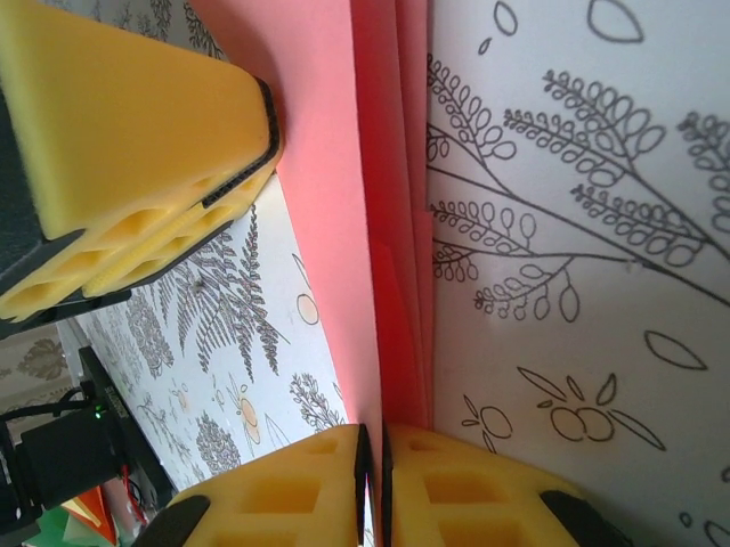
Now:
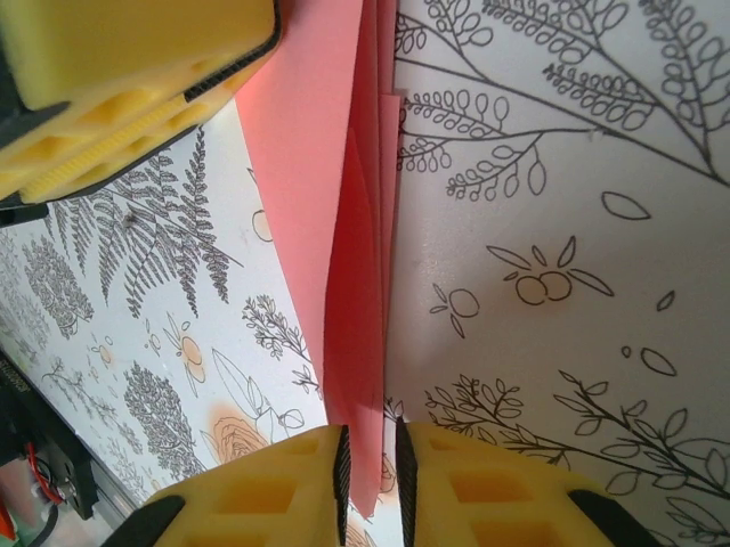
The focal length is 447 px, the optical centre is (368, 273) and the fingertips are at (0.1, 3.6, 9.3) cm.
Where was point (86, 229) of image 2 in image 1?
[168, 287]
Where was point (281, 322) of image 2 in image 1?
[323, 403]
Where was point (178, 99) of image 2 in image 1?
[197, 207]
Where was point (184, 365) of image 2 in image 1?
[242, 424]
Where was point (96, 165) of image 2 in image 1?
[140, 264]
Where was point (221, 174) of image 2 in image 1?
[271, 256]
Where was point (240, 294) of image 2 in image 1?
[287, 369]
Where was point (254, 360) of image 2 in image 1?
[301, 434]
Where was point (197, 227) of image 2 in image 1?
[252, 300]
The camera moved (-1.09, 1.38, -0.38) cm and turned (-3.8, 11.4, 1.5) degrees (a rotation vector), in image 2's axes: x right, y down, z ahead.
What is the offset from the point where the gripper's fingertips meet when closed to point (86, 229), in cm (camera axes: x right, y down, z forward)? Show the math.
Match in image 1: (168, 287)
Lens distortion: small
With the camera's turn undone = (168, 287) rotated by (3.8, -11.4, -1.5) degrees = (49, 264)
Disparity in x = 49 - 86 = -37 px
Pixels from centre = 49 - 368 = -319 px
Depth = (focal length * move right - pixels from centre * move ahead) / disparity = (447 * (-1.09) - (-319) * (-0.38)) / (-37) = (-487.23 - 121.22) / (-37) = -608.45 / (-37) = 16.4 cm
Right of the camera ≈ -10.5 cm
Down from the camera ≈ -1.6 cm
Offset = (right, down, depth) - fingertips = (-10.5, -1.6, 16.4) - (0.1, 3.6, 9.3) = (-10.6, -5.2, 7.1) cm
Would closing now pinch that exact spot? no
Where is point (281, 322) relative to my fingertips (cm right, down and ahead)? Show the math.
Match in image 1: (323, 403)
Lens distortion: small
With the camera's turn undone = (323, 403) rotated by (3.8, -11.4, -1.5) degrees = (235, 378)
Disparity in y = 378 - 322 = 56 px
Pixels from centre = 378 - 273 = 105 px
Depth = (focal length * move down - pixels from centre * move ahead) / disparity = (447 * 1.38 - 105 * (-0.38)) / 56 = (616.86 - (-39.9)) / 56 = 656.76 / 56 = 11.7 cm
Right of the camera = (x - centre x) * depth / focal length = (281 - 368) * 11.7 / 447 = -2.3 cm
Down from the camera = (y - centre y) * depth / focal length = (322 - 273) * 11.7 / 447 = 1.3 cm
Offset = (right, down, depth) - fingertips = (-2.3, 1.3, 11.7) - (0.1, 3.6, 9.3) = (-2.4, -2.3, 2.4) cm
Would closing now pinch that exact spot? no
